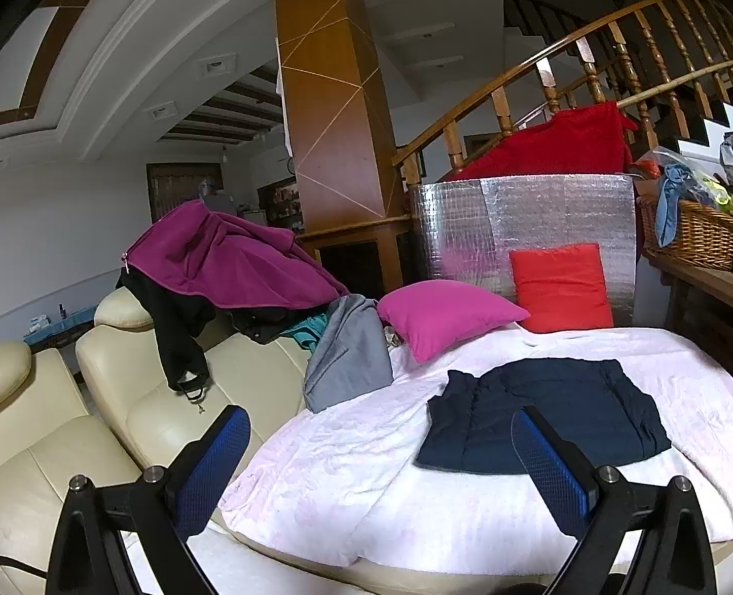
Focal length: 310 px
Give me the range from the camera to the point at 341,152. Answer: About 114.0 cm
I wonder if the point at 324,170 is further away from the camera than the point at 228,524. Answer: Yes
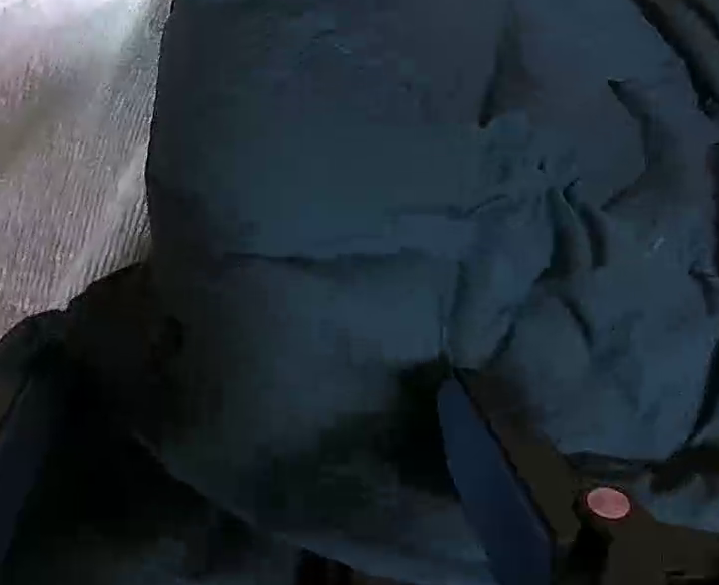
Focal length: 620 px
Give me the range from the camera to the point at 275,320. Answer: About 10.6 cm
I wonder if the point at 231,415 is further away from the camera than the point at 646,540. Answer: Yes
